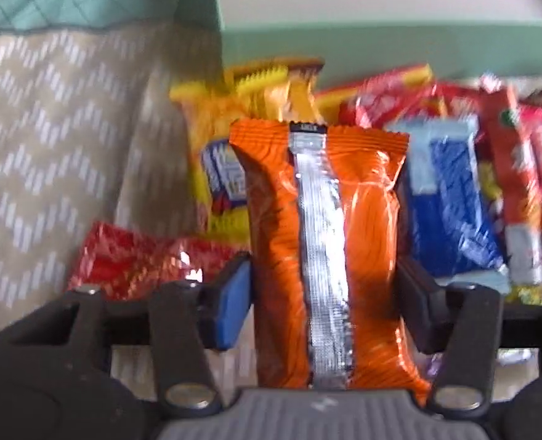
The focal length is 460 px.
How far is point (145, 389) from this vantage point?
20.1cm

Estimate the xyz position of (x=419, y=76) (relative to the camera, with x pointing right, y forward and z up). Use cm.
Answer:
(9.3, 26.8, 9.0)

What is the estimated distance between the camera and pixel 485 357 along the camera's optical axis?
7.2 centimetres

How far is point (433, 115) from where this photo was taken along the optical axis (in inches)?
9.46

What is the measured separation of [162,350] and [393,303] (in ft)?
0.244

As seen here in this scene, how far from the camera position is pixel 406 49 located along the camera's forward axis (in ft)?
0.861

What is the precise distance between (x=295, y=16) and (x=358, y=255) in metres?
0.247

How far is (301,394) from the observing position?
0.066m

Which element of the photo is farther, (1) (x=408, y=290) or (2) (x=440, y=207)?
(2) (x=440, y=207)

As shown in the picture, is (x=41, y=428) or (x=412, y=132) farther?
(x=412, y=132)

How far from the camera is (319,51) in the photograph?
25.3cm

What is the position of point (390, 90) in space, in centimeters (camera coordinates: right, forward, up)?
(7.0, 25.7, 7.6)

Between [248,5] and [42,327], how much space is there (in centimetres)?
30.0

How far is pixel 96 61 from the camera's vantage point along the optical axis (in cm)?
30.3

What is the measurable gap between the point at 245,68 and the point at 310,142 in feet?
0.450

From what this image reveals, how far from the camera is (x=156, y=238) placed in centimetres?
23.8

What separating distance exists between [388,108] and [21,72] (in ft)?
0.873

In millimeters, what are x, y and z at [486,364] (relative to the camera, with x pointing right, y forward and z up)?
(36, 69, -26)

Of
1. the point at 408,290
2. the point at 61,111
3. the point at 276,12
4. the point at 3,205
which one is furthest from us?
the point at 276,12

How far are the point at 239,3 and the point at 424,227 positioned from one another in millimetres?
223

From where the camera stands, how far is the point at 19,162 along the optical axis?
0.860 ft

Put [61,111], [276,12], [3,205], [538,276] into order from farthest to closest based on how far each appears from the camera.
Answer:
[276,12] → [61,111] → [3,205] → [538,276]

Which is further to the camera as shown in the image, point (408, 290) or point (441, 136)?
point (441, 136)
